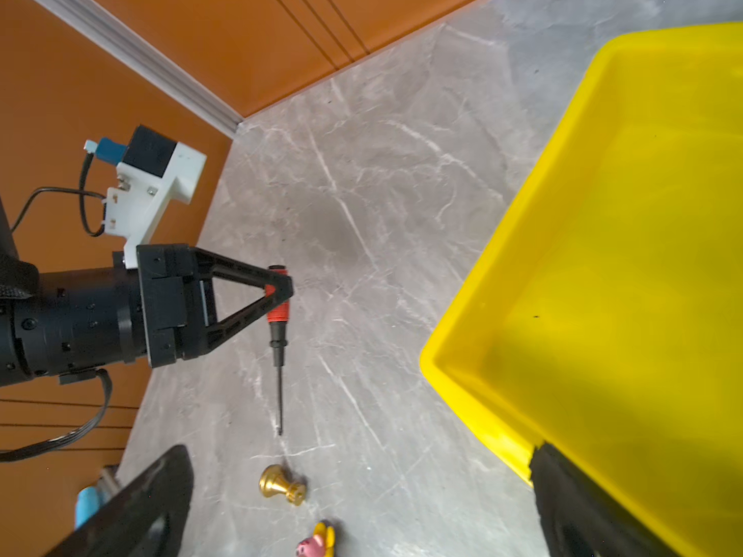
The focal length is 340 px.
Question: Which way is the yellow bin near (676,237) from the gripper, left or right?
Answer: Right, that's it.

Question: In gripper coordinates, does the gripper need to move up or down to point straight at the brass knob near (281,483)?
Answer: Move the gripper down.

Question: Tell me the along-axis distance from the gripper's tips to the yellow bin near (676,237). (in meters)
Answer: About 0.144 m, forward only.

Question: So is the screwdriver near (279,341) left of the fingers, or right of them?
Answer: Left, that's it.

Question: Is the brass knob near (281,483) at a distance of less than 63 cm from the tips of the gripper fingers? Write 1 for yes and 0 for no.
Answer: 1

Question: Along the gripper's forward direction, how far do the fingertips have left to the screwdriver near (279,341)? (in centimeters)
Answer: Estimated 15.7 cm.

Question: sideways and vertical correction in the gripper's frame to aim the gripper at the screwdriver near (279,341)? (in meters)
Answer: Go 0.062 m left and 0.084 m down.

